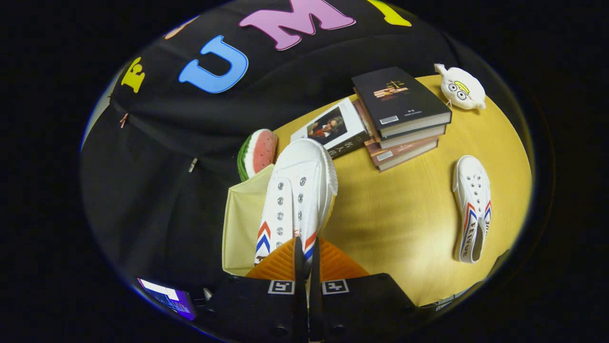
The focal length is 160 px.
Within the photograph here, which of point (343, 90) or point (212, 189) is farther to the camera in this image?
point (212, 189)

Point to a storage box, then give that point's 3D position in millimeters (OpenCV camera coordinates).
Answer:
(242, 228), at (-196, 172, 408)

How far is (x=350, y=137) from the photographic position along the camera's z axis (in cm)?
36.1

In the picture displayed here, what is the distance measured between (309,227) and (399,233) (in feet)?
0.819

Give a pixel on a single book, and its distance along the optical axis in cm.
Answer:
(335,128), 41.3 cm

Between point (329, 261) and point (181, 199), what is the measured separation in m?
1.160

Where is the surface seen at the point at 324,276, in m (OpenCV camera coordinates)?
(0.009, 0.070, 0.079)

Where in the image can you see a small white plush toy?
[460, 87]

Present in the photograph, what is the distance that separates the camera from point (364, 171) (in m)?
0.387

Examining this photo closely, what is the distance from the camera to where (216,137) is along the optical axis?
0.868m

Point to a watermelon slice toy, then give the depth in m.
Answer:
(258, 152), 0.567 m

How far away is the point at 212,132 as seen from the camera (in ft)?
2.662

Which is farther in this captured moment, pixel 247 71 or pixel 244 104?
pixel 244 104

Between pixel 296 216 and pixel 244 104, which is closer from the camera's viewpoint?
pixel 296 216

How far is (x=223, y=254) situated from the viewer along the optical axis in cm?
32.6

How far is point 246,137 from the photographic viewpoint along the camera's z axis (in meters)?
0.902

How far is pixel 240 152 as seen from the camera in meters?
0.589

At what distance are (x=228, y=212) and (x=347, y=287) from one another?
0.416 metres

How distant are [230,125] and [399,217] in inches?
37.36

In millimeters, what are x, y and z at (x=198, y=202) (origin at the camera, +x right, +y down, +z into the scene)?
(-802, 205, 908)

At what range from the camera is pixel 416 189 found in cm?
28.7
